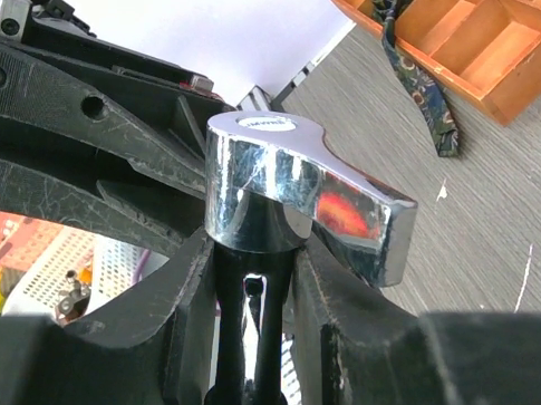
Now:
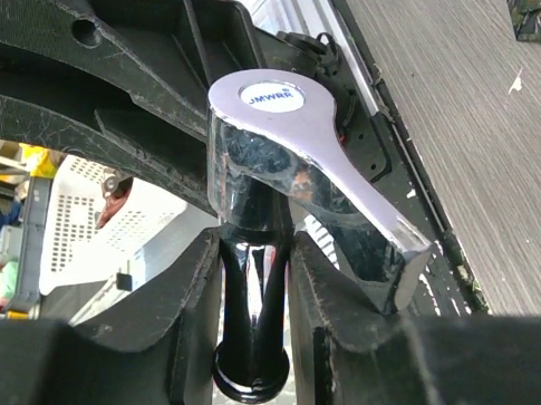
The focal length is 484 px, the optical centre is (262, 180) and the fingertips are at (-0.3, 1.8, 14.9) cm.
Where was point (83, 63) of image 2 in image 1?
[88, 136]
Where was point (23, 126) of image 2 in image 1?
[25, 195]
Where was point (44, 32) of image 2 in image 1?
[56, 109]
